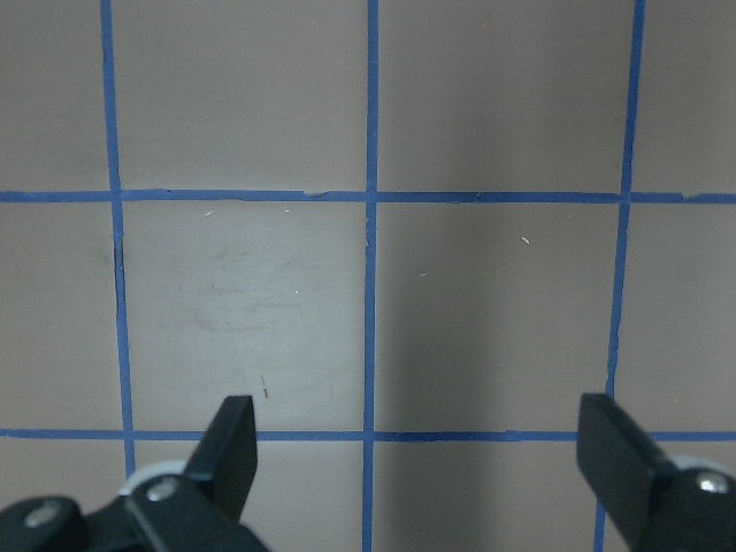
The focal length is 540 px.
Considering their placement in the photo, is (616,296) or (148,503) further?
(616,296)

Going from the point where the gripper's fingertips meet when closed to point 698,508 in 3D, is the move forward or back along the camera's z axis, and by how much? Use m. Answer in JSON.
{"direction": "back", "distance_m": 0.069}

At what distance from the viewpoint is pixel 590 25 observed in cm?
48.6

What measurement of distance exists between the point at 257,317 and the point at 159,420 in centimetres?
14.6

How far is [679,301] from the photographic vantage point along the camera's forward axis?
0.53 meters

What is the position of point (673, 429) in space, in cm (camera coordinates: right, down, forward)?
(30.0, 15.8, 54.4)

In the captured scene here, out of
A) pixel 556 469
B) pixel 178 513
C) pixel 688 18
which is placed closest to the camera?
pixel 178 513

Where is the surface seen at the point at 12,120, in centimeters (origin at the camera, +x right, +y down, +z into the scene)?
(-33.8, -14.2, 49.4)

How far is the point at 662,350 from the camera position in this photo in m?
0.53

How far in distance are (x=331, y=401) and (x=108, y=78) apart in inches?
14.50

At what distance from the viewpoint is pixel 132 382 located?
1.744ft

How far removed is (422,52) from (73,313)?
0.41m

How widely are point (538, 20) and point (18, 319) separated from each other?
566 mm

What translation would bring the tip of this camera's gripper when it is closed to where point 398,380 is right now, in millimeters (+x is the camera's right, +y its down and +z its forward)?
(9, 66, 374)

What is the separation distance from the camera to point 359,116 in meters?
0.50

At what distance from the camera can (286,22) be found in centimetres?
48.4

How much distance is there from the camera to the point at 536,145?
0.50 m

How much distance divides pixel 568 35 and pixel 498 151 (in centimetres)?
12.0

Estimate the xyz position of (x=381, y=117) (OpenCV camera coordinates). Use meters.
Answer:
(0.004, -0.144, 0.497)

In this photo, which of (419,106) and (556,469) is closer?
(419,106)

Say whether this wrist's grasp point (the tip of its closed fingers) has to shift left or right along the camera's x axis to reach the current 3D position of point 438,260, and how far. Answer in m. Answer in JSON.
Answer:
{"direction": "right", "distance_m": 0.047}

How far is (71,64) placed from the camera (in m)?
0.49

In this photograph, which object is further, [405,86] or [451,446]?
[451,446]

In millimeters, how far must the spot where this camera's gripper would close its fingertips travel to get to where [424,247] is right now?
363

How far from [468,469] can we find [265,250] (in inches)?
11.85

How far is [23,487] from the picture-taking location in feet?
1.79

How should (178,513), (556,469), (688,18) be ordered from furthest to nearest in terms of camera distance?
(556,469) → (688,18) → (178,513)
